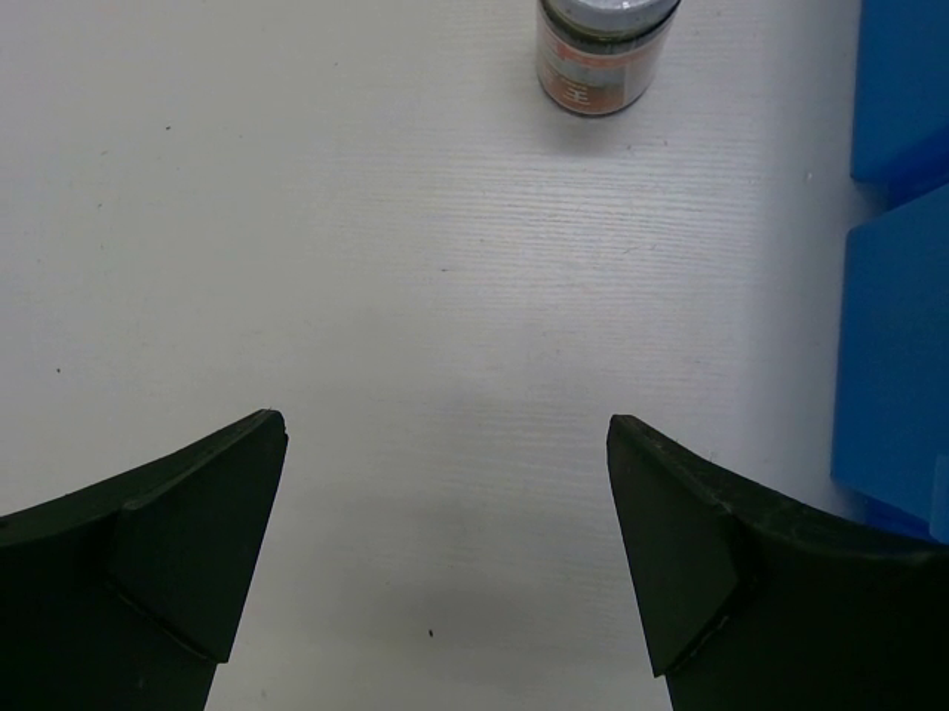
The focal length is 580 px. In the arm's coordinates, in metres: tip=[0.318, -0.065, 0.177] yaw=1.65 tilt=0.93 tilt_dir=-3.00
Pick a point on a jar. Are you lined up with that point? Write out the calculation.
Jar: pixel (598, 45)
Going straight down, the gripper lands at: (484, 406)
Offset right in the picture: about 0.053 m
Offset up in the picture: about 0.150 m
Picture right, in the arm's axes = (cos(yaw), sin(yaw)) = (cos(1.65), sin(1.65)) = (-0.079, 0.997)
Picture up, in the arm's axes = (-sin(yaw), cos(yaw)) = (-0.997, -0.079)
Move = offset right * picture right + offset up * picture up = 0.053 * (-0.079, 0.997) + 0.150 * (-0.997, -0.079) = (-0.154, 0.041) m
New position = tip + move = (0.318, -0.065) + (-0.154, 0.041) = (0.164, -0.024) m
Distance to move = sqrt((-0.154)^2 + 0.041^2) = 0.159 m
Lined up (within 0.02 m)? 0.159 >= 0.02, so no
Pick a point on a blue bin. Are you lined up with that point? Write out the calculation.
Blue bin: pixel (891, 433)
Going straight down, the gripper lands at: (484, 406)
Offset right in the picture: about 0.175 m
Offset up in the picture: about -0.010 m
Picture right, in the arm's axes = (cos(yaw), sin(yaw)) = (cos(1.65), sin(1.65)) = (-0.079, 0.997)
Picture up, in the arm's axes = (-sin(yaw), cos(yaw)) = (-0.997, -0.079)
Move = offset right * picture right + offset up * picture up = 0.175 * (-0.079, 0.997) + (-0.010) * (-0.997, -0.079) = (-0.004, 0.175) m
New position = tip + move = (0.318, -0.065) + (-0.004, 0.175) = (0.314, 0.110) m
Distance to move = sqrt((-0.004)^2 + 0.175^2) = 0.175 m
Lined up (within 0.02 m)? 0.175 >= 0.02, so no
